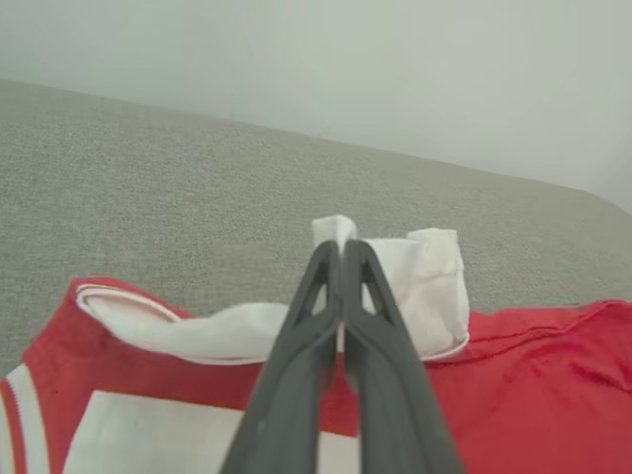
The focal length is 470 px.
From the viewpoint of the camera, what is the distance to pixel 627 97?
2.454 ft

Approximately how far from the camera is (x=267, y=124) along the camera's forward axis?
0.592m

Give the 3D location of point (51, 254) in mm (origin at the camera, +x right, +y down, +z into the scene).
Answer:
(-118, 7, 212)

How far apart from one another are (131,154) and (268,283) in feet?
0.419

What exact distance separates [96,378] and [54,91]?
24.7 cm

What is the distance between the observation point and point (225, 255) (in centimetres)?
24.9

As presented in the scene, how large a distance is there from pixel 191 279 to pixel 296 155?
0.168 meters

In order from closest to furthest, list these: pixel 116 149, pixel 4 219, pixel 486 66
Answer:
pixel 4 219 < pixel 116 149 < pixel 486 66

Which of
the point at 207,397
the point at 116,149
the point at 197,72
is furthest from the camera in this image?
the point at 197,72

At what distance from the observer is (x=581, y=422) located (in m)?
0.253

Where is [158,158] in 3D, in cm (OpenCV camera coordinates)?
(-10.1, -5.1, 30.0)

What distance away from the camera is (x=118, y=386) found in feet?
0.591

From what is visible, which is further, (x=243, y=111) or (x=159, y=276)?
(x=243, y=111)

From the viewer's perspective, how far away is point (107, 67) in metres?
0.487

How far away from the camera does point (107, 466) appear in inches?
6.32

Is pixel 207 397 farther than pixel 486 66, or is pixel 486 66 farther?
pixel 486 66

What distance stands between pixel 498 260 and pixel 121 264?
10.39 inches

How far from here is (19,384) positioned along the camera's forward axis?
168 millimetres

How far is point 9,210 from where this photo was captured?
222 millimetres

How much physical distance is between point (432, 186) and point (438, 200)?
0.083ft

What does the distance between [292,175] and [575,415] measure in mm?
230

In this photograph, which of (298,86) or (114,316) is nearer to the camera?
(114,316)

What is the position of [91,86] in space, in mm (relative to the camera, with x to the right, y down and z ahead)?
(-241, -162, 496)
